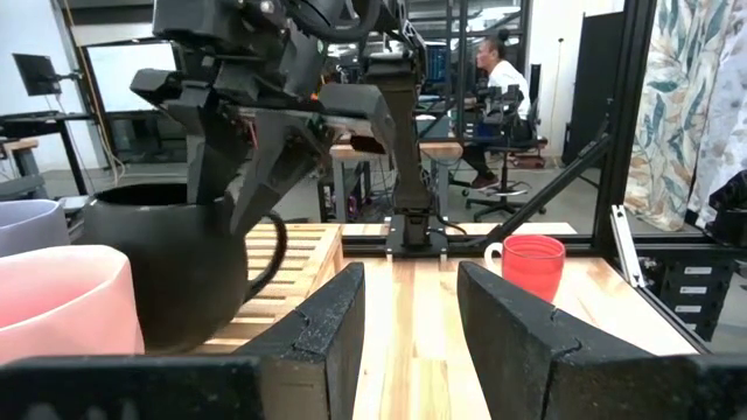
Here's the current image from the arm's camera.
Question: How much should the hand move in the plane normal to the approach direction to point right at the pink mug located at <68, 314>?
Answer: 136 mm left, then 35 mm down

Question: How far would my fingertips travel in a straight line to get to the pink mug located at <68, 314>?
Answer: 143 mm

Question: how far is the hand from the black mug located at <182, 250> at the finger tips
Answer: 174 mm

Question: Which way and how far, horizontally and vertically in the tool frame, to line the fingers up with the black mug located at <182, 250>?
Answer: 128 mm left, then 44 mm down

